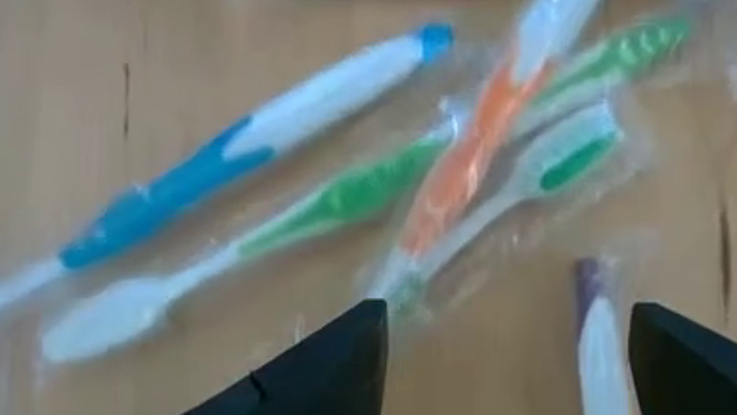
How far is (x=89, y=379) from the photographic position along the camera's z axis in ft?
0.56

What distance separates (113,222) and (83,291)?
0.064 feet

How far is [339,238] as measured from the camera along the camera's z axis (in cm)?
16.7

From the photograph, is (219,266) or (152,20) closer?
(219,266)

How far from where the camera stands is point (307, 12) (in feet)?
0.61

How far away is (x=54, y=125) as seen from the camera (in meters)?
0.19

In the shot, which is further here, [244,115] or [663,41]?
[244,115]

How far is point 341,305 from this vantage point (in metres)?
0.16

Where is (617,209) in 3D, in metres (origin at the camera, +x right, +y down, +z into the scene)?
(0.066, 0.000, 0.157)

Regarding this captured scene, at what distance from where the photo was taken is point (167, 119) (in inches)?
7.31

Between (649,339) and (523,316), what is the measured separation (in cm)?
6.6

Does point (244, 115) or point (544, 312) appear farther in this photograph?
point (244, 115)

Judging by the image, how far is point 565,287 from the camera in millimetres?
155

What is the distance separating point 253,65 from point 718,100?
131 millimetres

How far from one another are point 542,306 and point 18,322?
135mm

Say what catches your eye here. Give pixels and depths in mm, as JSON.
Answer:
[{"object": "orange toothbrush", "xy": [491, 138], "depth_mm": 154}]

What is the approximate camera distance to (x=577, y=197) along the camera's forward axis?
154 millimetres

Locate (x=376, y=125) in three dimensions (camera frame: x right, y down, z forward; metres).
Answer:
(0.003, -0.022, 0.171)
